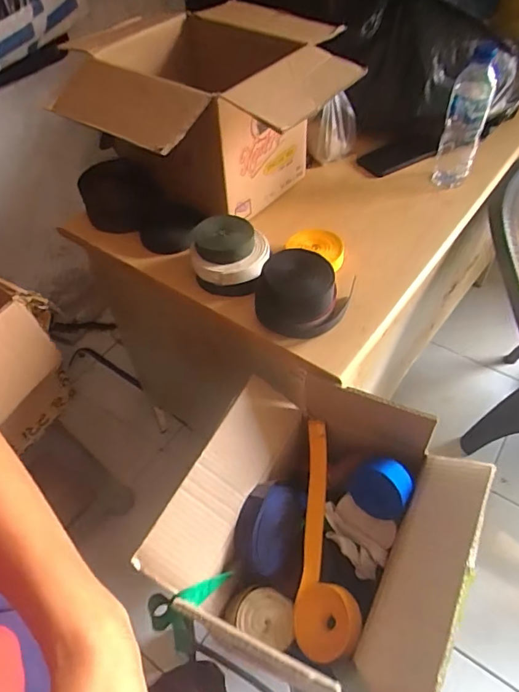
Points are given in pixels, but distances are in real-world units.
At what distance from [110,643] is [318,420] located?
49.6 cm

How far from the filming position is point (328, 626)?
1.999ft

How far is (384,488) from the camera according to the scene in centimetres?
62.0

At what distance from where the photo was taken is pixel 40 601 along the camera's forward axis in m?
0.25

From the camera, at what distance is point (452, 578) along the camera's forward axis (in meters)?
0.51

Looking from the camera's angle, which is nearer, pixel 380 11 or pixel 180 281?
pixel 180 281

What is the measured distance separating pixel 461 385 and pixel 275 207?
900mm

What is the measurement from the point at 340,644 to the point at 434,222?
0.65 meters

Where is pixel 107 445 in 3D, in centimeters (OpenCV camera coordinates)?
(-45.6, 29.9, 146.3)

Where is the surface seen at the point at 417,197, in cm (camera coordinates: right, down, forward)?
(28.6, -27.0, 88.3)

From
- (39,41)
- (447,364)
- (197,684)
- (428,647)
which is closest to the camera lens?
(428,647)

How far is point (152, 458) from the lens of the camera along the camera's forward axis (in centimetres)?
141.7

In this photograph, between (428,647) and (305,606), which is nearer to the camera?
(428,647)

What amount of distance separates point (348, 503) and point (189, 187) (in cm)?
56.4

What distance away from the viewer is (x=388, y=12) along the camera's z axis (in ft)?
3.02

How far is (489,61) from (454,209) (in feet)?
0.73

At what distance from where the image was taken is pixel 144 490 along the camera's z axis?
4.505ft

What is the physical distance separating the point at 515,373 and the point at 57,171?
1484 mm

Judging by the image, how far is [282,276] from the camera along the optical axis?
653 millimetres

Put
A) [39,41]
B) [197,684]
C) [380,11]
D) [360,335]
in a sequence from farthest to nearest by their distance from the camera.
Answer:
1. [39,41]
2. [197,684]
3. [380,11]
4. [360,335]

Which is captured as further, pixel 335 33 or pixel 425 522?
pixel 335 33

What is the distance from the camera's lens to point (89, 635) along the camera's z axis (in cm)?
24.2

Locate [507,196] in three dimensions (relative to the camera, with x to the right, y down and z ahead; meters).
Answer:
(0.496, -0.298, 0.972)
